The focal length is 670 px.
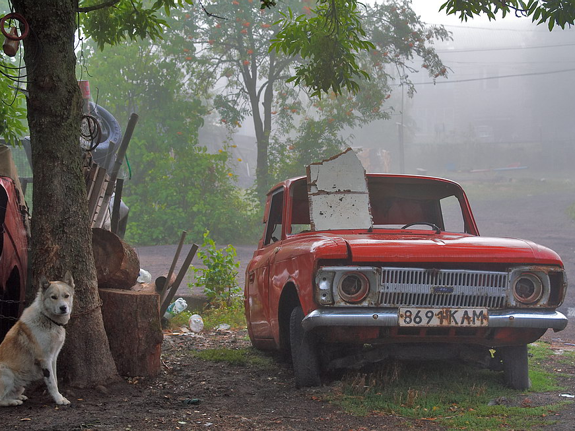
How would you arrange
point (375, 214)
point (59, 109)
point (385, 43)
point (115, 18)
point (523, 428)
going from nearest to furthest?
point (523, 428) → point (59, 109) → point (375, 214) → point (115, 18) → point (385, 43)

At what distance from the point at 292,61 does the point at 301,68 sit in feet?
54.9

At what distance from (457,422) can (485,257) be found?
1140 mm

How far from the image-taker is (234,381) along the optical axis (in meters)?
5.53

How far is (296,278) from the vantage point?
490 cm

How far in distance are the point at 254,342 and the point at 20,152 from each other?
24.6 ft

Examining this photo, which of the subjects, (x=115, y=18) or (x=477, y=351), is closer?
(x=477, y=351)

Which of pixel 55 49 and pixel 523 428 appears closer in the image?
pixel 523 428

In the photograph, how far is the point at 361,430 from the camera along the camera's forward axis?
13.3 feet

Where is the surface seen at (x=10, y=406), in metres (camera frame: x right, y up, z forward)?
(-1.81, -1.24, 4.41)

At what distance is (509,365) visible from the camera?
5.10 meters

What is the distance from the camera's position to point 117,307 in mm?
5372

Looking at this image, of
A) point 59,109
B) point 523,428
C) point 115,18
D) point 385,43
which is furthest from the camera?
point 385,43

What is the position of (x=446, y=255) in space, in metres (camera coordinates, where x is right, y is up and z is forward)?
(1.09, -0.28, 4.62)

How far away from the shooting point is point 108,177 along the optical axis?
794 cm

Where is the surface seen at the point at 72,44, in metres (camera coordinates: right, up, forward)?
(-1.65, 1.31, 5.16)

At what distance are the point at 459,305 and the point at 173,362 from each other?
2.90 m

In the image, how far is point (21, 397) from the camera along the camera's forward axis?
4.50 metres

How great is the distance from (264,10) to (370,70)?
4152 millimetres

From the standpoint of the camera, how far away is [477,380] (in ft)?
17.5

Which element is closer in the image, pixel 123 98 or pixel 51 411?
pixel 51 411

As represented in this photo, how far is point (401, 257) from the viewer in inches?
180

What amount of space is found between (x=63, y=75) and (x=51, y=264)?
140 cm
